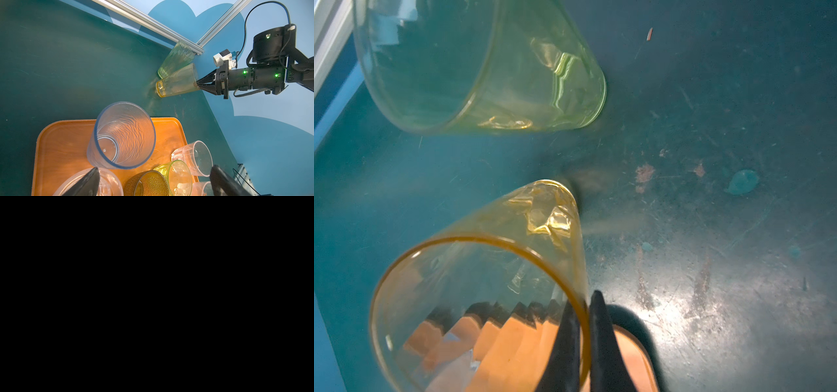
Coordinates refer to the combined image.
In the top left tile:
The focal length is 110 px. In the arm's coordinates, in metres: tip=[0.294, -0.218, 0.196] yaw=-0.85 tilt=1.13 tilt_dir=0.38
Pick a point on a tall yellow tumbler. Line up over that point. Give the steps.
Tall yellow tumbler: pixel (176, 83)
Where the gripper would land: (116, 176)
Gap right in the image ≈ 0.167 m
Gap up in the image ≈ 0.262 m
Image right, in the arm's axes = (cos(yaw), sin(yaw)) = (cos(-0.85), sin(-0.85)) = (0.660, -0.751)
Image up, in the arm's axes = (-sin(yaw), cos(yaw)) = (0.751, 0.660)
Move = gap right × image right + gap up × image up = 0.167 × (0.660, -0.751) + 0.262 × (0.751, 0.660) = (0.307, 0.048) m
Target = tip + move = (0.294, -0.218) + (0.307, 0.048) = (0.601, -0.170) m
Distance to move = √(0.307² + 0.048²) = 0.311 m
Lined up already (within 0.02 m)? 0.311 ≥ 0.02, so no
